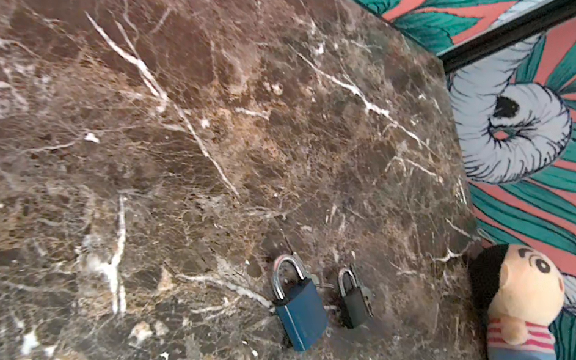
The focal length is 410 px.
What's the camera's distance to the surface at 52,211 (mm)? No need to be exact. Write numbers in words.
Two hundred twenty-two millimetres

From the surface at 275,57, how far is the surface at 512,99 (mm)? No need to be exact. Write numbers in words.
Five hundred thirty-two millimetres

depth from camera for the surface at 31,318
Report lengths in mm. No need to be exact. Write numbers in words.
One hundred ninety-nine millimetres

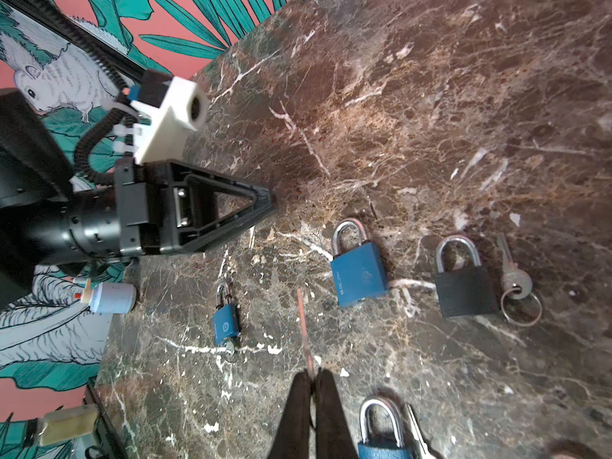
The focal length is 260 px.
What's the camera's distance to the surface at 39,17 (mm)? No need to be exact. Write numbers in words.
Five hundred sixty-one millimetres

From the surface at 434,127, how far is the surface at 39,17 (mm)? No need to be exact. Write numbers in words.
Eight hundred twenty millimetres

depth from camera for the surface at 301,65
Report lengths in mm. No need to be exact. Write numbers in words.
Three hundred forty-six millimetres

